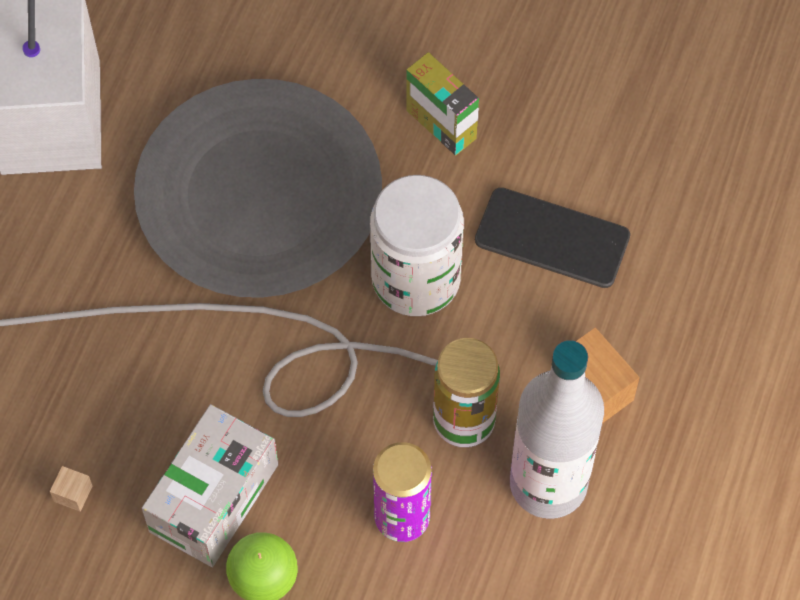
- I want to know how far the phone at pixel (x=552, y=237) is from the box at pixel (x=211, y=485). Answer in metres. Number only.
= 0.45
- What's the distance from my viewpoint to the phone at pixel (x=552, y=237)? Answer in metres. Number only.
= 2.22
- Judge whether the box at pixel (x=211, y=485) lies more than 4 m away from the camera.
= Nope.
- What's the depth of the surface at (x=416, y=547) in this frame? Answer in metres. Number only.
= 2.09
- Depth of the surface at (x=77, y=414) from the viewer? Answer in metres. Number only.
= 2.15
